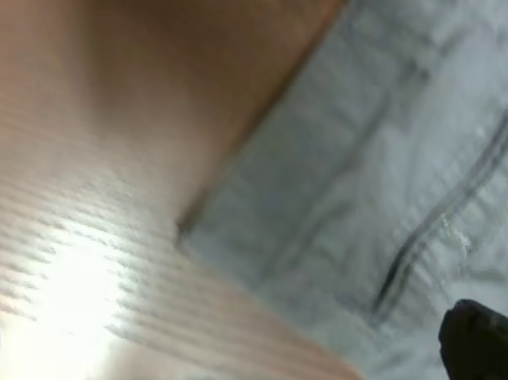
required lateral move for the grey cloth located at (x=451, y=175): right
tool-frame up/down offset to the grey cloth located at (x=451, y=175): 4.0 centimetres down
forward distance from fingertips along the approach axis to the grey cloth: 14.1 centimetres
